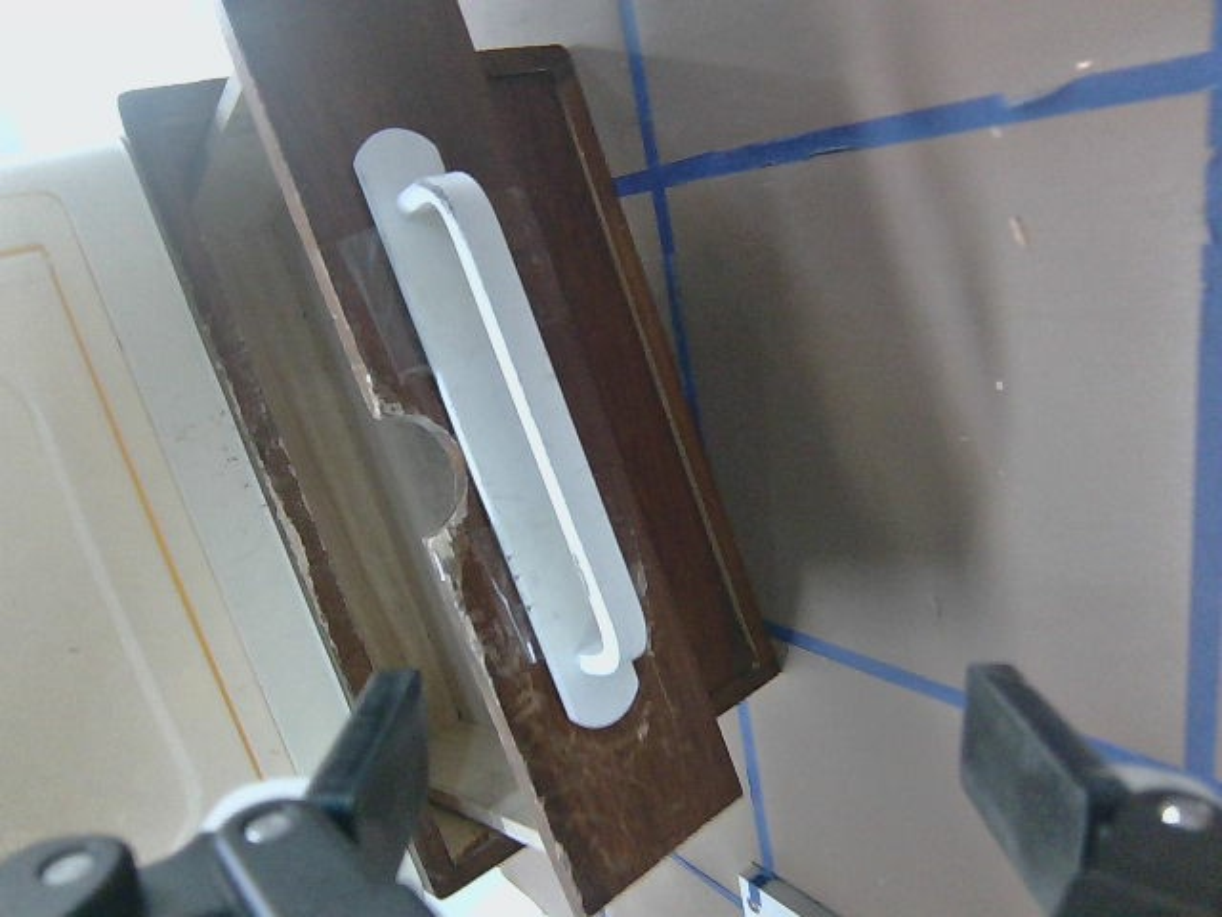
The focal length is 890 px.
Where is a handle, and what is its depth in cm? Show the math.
Position in the image: (506, 442)
Opposite edges: (401, 131), (625, 714)
Span in pixels = sqrt((625 - 401)^2 + (714 - 131)^2) = 625 px
Real span ≈ 20.5 cm
Depth = focal length * real span / span in pixels = 890 * 20.5 / 625 = 29.2 cm
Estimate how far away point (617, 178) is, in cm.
44.2
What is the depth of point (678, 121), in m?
0.40
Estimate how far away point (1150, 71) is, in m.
0.24
